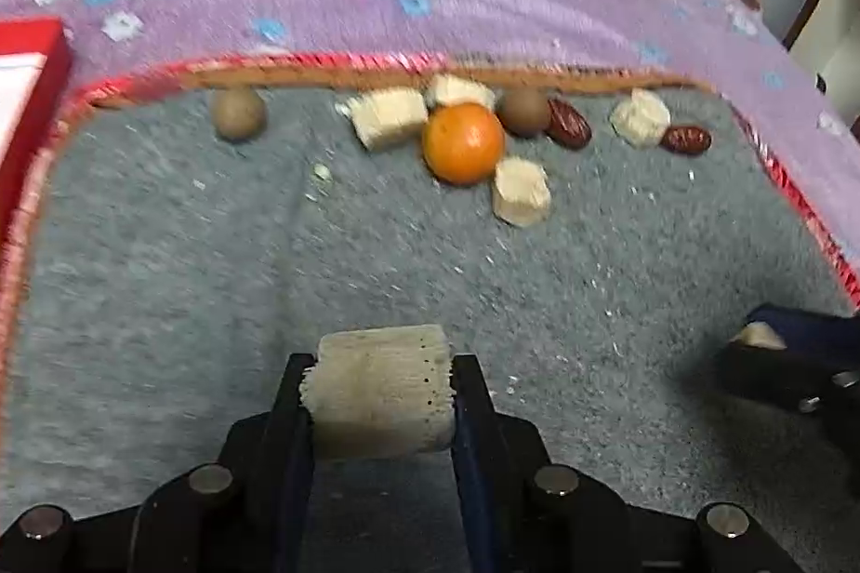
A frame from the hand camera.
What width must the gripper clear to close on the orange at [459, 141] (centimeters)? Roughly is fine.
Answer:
3
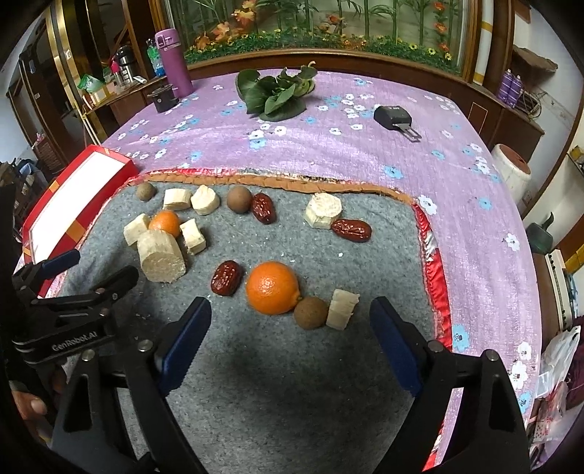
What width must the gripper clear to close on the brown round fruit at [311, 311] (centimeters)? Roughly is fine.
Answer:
2
